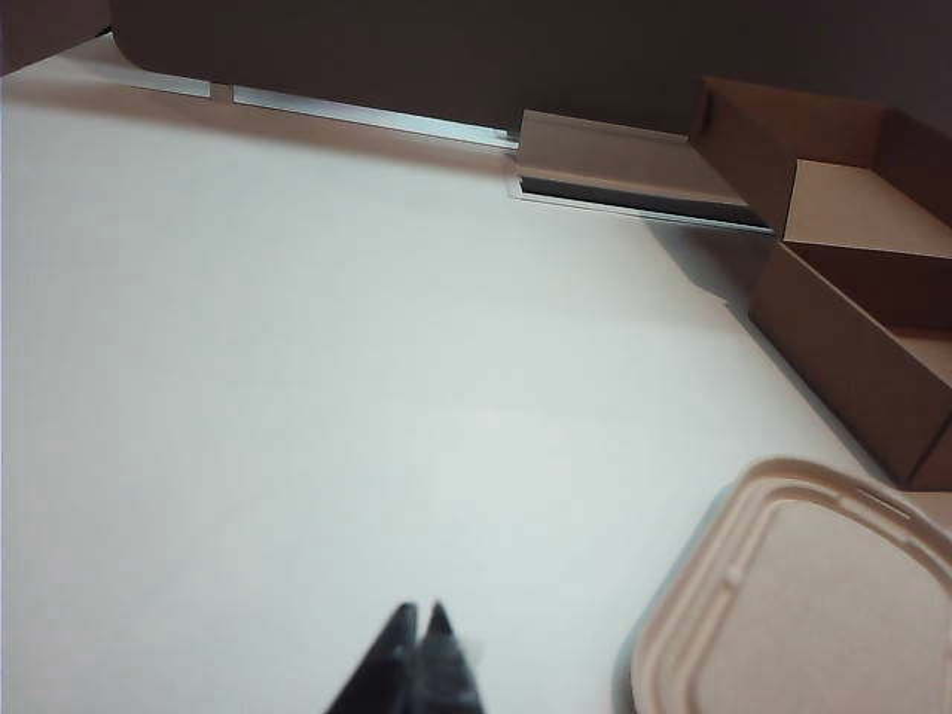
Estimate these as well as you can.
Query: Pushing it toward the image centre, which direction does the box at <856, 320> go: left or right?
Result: left
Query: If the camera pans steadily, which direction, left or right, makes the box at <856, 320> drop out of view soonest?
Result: left
